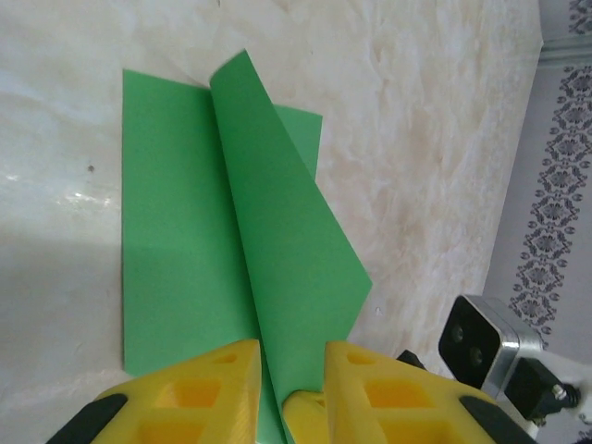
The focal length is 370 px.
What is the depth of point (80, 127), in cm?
10.1
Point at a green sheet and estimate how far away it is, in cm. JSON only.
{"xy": [237, 250], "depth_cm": 15.6}
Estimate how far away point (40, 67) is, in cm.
9.1
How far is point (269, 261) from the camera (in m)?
0.144
